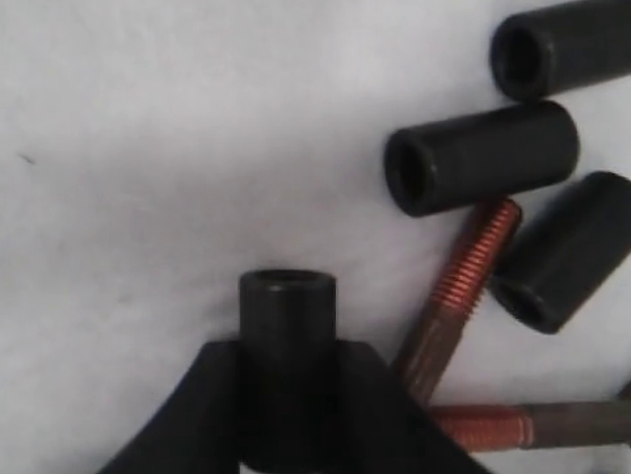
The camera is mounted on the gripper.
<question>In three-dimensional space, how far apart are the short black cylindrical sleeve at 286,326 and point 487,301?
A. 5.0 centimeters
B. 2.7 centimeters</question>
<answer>A. 5.0 centimeters</answer>
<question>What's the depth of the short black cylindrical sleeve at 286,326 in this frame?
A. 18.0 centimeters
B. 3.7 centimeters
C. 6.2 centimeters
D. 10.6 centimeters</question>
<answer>D. 10.6 centimeters</answer>
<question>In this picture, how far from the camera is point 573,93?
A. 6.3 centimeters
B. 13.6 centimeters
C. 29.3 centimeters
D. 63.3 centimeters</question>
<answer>B. 13.6 centimeters</answer>
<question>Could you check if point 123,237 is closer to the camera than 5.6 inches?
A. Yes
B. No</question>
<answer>A. Yes</answer>
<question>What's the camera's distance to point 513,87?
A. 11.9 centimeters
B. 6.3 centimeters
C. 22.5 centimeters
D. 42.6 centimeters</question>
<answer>A. 11.9 centimeters</answer>
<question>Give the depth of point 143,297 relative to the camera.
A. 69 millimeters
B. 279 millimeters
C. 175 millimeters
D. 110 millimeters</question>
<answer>D. 110 millimeters</answer>
